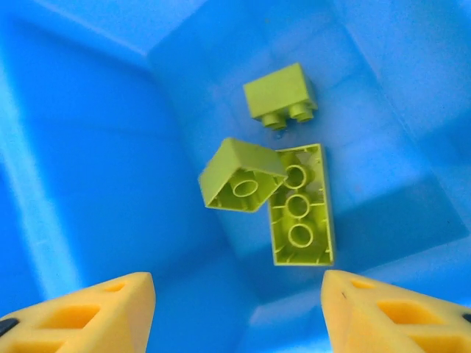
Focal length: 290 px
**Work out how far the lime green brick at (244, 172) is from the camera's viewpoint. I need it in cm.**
14.3 cm.

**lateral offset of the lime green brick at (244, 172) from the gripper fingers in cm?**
0.4 cm right.

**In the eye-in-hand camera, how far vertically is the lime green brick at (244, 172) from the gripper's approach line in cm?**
1.1 cm up.

